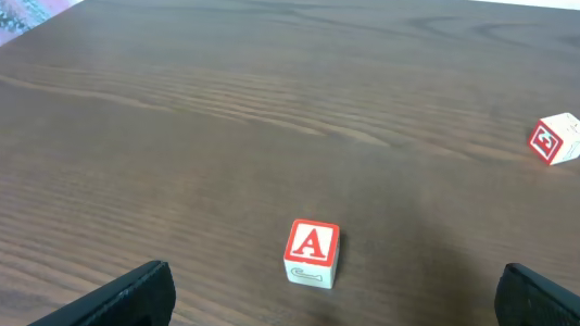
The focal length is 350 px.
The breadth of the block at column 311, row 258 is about 3 centimeters.
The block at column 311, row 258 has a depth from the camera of 21 centimeters.
